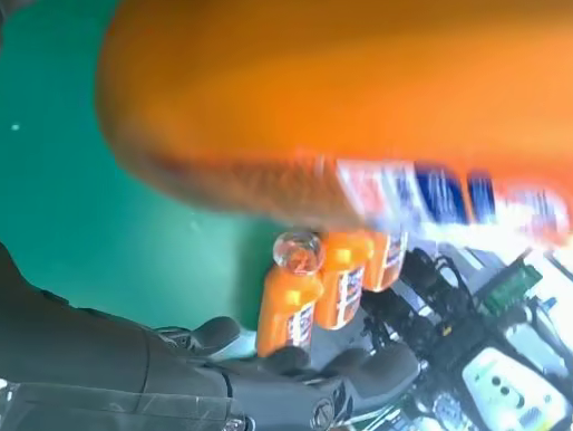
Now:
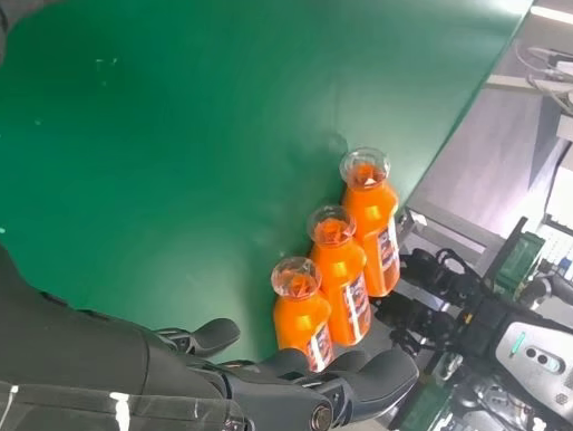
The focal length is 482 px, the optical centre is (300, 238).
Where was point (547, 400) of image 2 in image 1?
[497, 429]
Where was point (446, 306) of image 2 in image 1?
[427, 310]
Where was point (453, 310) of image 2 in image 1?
[433, 317]
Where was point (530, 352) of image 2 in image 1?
[495, 380]
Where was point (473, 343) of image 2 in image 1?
[444, 356]
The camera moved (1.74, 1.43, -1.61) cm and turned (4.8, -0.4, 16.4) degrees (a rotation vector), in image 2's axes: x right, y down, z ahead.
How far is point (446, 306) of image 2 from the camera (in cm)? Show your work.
Same point in image 1: (427, 310)
Lens distortion: small
With the camera's turn undone = (427, 310) rotated by (-4.8, 0.4, -16.4) degrees = (453, 311)
Disparity in x = 453 - 446 = 7 px, too small to triangulate
Depth by eye: about 108.2 cm
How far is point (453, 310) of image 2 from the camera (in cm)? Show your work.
Same point in image 1: (433, 317)
Lens distortion: small
With the camera's turn undone = (433, 317) rotated by (-4.8, 0.4, -16.4) degrees = (461, 317)
Disparity in x = 461 - 453 = 8 px, too small to triangulate
Depth by eye: about 107.2 cm
